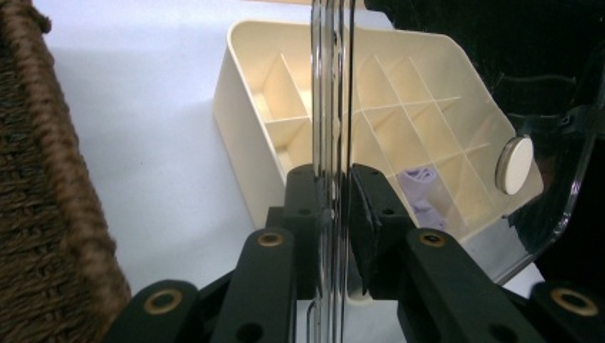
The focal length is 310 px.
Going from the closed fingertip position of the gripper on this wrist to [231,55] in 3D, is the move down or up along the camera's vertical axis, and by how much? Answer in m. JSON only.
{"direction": "up", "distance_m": 0.080}

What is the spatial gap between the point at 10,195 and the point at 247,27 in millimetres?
174

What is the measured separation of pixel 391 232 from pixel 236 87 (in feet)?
0.51

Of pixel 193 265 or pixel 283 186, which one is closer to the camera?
pixel 283 186

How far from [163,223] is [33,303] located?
0.242 ft

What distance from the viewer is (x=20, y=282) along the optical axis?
0.16m

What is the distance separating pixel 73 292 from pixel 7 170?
8.0 centimetres

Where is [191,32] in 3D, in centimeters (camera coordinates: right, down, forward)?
(-10.2, -12.7, 28.1)

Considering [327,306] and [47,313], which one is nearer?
[327,306]

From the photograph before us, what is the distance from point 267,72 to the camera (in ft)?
0.88

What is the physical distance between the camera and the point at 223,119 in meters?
0.24

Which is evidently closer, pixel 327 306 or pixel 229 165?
pixel 327 306

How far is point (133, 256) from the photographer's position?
190 mm

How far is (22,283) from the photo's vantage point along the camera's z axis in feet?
0.52

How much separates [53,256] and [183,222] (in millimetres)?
71

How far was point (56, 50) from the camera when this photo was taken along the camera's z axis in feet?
0.72

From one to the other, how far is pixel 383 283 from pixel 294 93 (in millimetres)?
195

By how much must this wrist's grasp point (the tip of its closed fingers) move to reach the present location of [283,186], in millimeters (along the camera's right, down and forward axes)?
(-21, 1, 61)

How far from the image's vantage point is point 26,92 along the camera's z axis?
93mm

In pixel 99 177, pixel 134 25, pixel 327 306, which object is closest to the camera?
pixel 327 306

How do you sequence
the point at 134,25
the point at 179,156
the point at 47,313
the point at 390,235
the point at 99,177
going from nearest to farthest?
the point at 390,235 < the point at 47,313 < the point at 99,177 < the point at 179,156 < the point at 134,25

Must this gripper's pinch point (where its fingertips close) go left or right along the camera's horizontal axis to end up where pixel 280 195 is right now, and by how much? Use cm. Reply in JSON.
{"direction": "left", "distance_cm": 2.3}

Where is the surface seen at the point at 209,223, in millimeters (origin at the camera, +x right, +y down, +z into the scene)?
(-67, 37, 220)

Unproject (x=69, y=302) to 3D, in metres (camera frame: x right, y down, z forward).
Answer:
(-0.125, 0.070, 0.164)

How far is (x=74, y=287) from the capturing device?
16.8cm

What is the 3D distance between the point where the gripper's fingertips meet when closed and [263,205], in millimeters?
101

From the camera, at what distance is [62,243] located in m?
0.17
